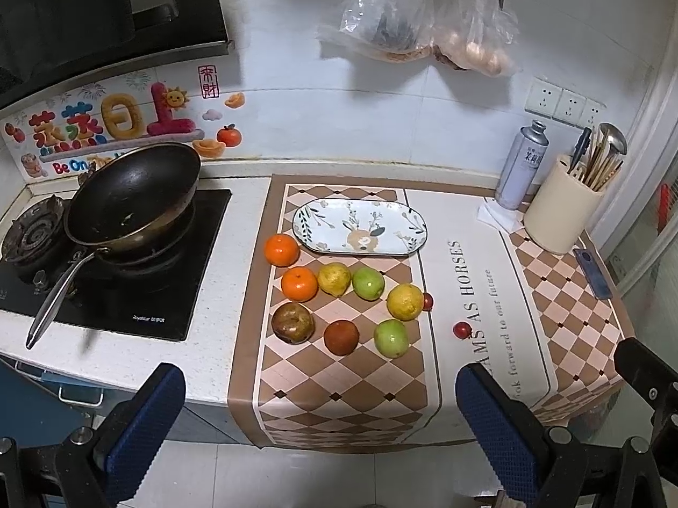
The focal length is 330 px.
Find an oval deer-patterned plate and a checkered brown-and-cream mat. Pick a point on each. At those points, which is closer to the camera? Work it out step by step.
Oval deer-patterned plate: pixel (311, 237), depth ≈ 66.1 cm
Checkered brown-and-cream mat: pixel (343, 387), depth ≈ 47.8 cm
Comparison: 47.8 < 66.1
Closer to the camera: checkered brown-and-cream mat
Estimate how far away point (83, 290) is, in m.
0.572
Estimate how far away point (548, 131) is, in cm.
63.5
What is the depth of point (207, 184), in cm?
78.8
